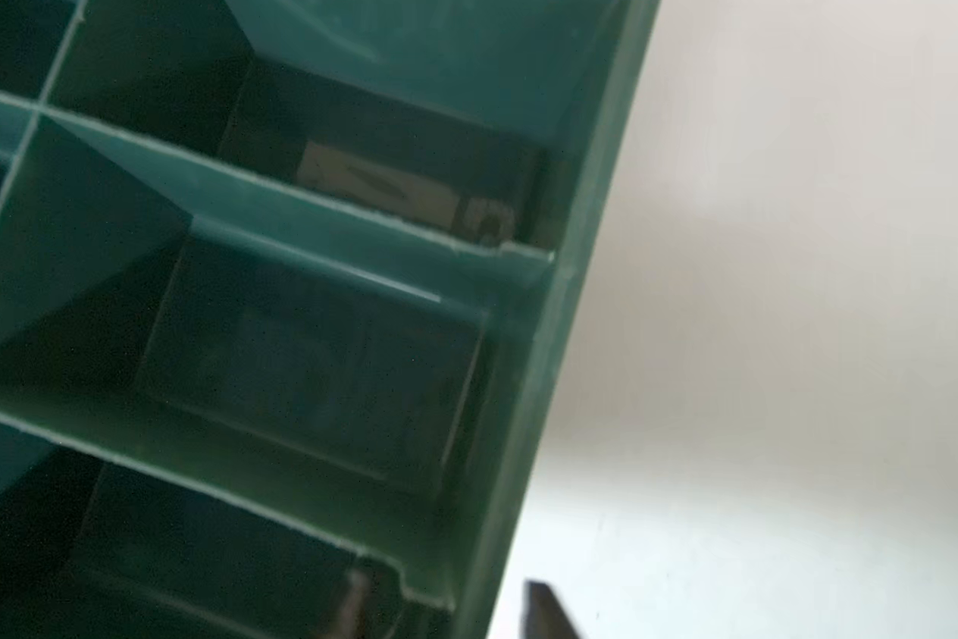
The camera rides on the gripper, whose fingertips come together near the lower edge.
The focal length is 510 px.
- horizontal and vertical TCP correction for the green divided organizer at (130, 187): 8 cm to the left / 6 cm up
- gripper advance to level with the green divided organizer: 8 cm
